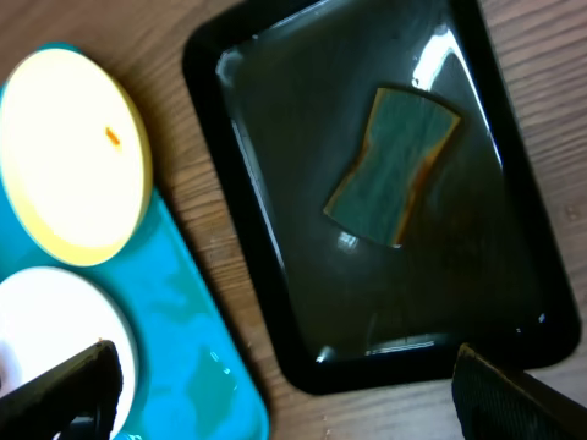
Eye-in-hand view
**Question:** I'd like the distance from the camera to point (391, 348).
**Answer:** around 29.1 cm

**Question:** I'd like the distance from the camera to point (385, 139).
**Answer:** around 24.9 cm

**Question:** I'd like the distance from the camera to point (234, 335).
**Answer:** around 34.0 cm

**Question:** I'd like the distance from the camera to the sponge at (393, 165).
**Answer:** around 24.8 cm

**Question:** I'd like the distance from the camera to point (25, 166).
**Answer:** around 37.7 cm

